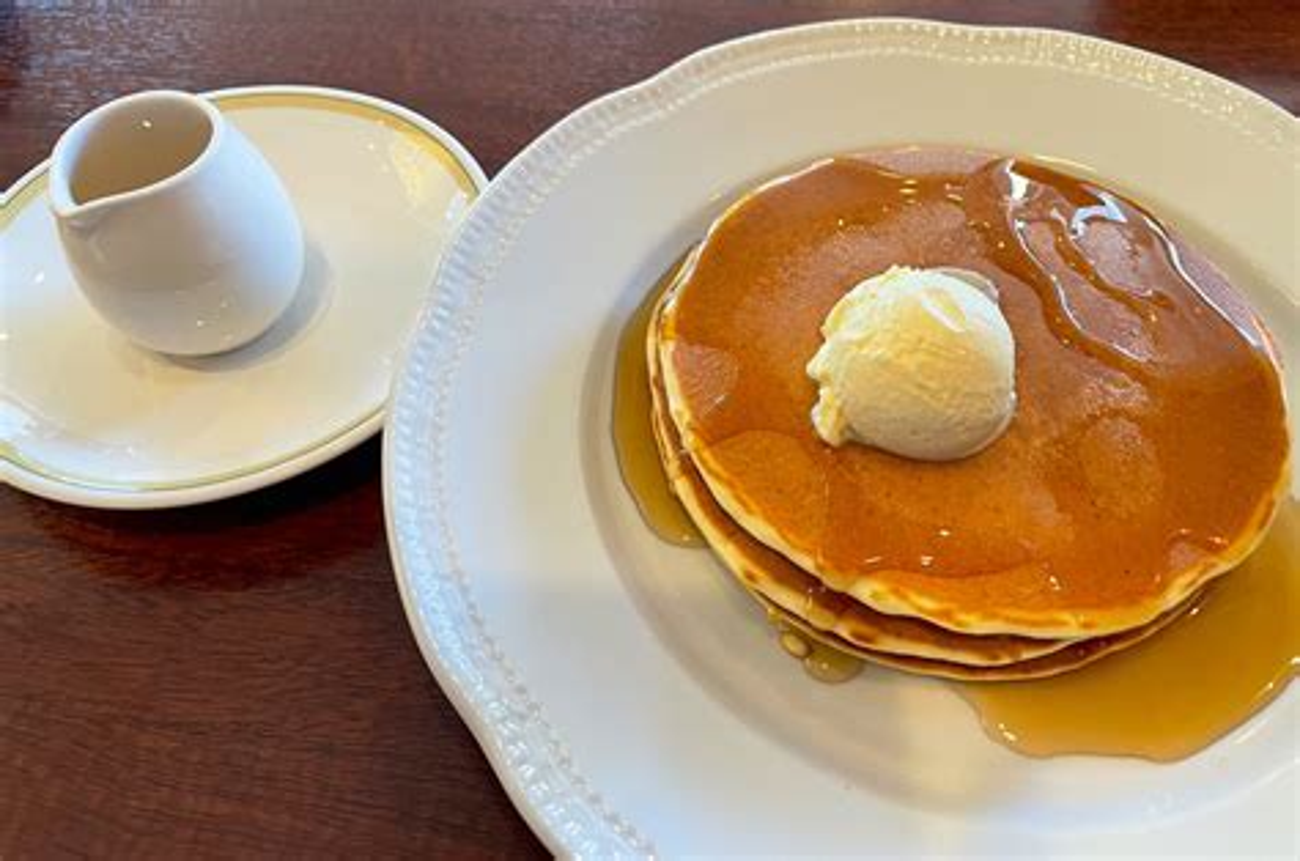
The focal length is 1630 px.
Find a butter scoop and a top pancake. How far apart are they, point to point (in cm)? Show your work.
Butter scoop: pixel (917, 366), depth ≈ 31.6 cm
Top pancake: pixel (1084, 423), depth ≈ 33.0 cm
Gap across the image ≈ 3.8 cm
Depth gap = 33.0 - 31.6 = 1.4 cm
Distance = sqrt(gap across the image^2 + depth gap^2) = sqrt(3.8^2 + 1.4^2) = 4.0 cm
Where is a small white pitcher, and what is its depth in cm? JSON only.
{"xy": [174, 223], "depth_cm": 33.7}
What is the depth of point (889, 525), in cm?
31.7
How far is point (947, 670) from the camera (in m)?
0.318
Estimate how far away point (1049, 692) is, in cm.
32.2
